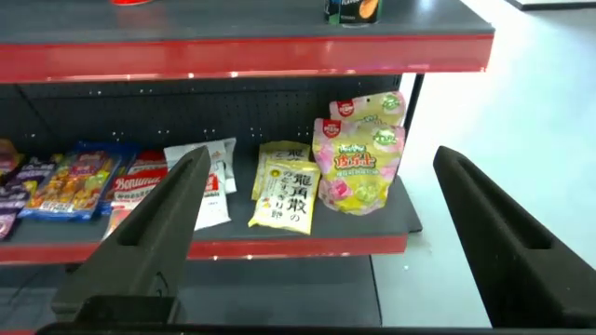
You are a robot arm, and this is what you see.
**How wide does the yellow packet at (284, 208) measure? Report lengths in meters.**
0.117 meters.

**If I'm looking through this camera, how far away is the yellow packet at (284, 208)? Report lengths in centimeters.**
65.2 centimeters.

